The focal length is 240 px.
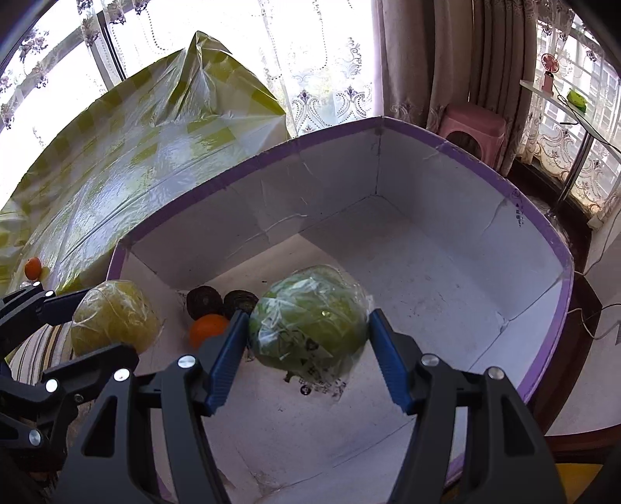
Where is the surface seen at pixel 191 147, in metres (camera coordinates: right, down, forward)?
(-0.151, -0.138, 0.255)

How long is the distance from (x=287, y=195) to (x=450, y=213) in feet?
0.564

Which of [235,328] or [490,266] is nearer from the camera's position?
[235,328]

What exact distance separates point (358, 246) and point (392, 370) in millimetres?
194

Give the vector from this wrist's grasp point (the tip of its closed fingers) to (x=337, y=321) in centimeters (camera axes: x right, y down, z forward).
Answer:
(1.1, -0.8, -3.0)

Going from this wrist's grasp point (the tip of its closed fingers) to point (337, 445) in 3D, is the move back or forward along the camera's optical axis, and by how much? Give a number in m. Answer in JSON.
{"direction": "forward", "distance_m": 0.023}

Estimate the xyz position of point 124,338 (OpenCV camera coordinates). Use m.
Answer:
(-0.094, 0.042, 0.089)

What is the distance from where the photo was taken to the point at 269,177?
21.6 cm

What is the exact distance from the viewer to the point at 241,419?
174 millimetres

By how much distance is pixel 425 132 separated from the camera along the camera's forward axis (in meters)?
0.191

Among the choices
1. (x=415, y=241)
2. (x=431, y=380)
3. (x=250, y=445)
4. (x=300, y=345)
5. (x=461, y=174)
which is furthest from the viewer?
(x=415, y=241)

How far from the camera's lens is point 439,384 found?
0.060 metres

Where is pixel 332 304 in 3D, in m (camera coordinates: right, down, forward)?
(0.010, 0.021, 0.103)

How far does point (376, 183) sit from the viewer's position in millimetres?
294

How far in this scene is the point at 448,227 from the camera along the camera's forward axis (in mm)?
224

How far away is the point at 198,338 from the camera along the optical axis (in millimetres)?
187

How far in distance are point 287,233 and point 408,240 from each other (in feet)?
0.464

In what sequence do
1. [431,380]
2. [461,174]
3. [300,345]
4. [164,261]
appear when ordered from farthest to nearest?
[164,261]
[461,174]
[300,345]
[431,380]

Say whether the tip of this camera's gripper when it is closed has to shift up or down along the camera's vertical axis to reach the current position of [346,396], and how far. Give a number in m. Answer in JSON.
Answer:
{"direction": "down", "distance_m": 0.084}

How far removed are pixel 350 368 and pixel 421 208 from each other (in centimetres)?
21.0

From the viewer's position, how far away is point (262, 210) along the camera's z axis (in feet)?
0.786

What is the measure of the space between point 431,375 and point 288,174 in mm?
208

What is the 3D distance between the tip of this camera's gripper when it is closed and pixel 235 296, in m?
0.118

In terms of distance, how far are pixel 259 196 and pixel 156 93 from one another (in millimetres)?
510

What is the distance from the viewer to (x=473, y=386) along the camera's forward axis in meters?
0.060

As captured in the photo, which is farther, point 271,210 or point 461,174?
point 271,210
